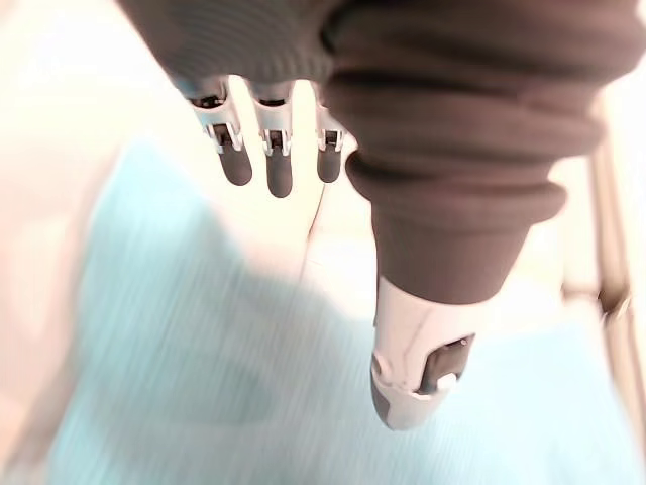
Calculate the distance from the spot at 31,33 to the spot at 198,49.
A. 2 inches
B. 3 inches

B

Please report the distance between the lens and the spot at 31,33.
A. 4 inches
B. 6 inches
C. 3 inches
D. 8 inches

A

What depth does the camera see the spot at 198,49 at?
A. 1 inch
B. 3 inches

B

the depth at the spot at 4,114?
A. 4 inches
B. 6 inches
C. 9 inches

A

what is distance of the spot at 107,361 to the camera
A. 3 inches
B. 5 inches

B

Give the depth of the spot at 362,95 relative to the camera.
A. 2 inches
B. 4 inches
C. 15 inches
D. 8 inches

A

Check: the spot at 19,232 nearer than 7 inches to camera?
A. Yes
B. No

A

